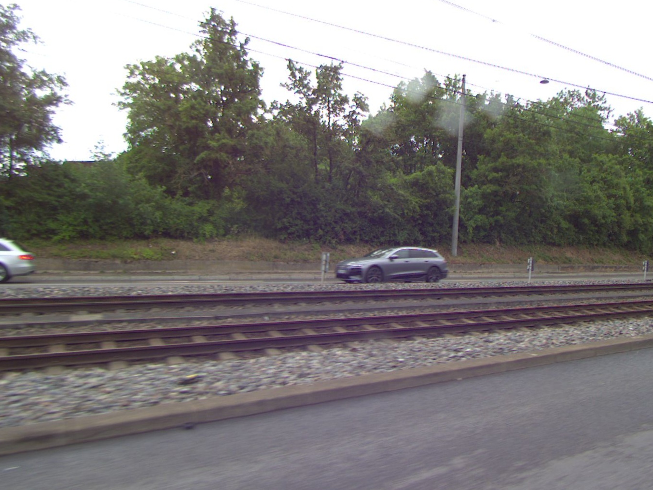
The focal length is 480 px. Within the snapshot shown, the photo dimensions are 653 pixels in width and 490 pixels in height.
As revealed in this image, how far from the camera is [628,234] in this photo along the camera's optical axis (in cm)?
4250

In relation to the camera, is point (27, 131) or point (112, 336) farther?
point (27, 131)

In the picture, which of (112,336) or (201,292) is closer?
(112,336)

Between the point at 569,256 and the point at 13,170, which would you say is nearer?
the point at 13,170

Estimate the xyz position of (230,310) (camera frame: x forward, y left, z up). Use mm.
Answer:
(9333, 1859, -1228)

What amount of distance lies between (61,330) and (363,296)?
22.6 ft

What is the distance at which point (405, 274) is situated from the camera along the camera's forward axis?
734 inches

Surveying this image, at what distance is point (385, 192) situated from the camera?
31802mm

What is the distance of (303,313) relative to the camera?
9.85 metres

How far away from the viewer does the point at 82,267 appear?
20.1 metres

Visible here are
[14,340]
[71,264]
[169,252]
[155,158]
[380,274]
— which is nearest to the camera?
[14,340]

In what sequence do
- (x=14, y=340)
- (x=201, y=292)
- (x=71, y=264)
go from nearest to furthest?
(x=14, y=340)
(x=201, y=292)
(x=71, y=264)

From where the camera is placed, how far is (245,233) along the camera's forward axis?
25.4m

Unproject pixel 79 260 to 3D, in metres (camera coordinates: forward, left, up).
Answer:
(20.12, 10.27, -0.64)

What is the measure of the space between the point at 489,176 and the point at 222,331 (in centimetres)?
3102

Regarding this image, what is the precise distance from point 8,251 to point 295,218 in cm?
1385

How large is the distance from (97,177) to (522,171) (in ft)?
97.6

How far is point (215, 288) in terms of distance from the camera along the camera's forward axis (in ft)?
43.0

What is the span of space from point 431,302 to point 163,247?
14589 mm

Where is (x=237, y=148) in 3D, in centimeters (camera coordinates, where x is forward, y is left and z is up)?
(2426, 448, 470)

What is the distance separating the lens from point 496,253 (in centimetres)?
3243

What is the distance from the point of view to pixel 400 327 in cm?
803

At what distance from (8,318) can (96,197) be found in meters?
14.6
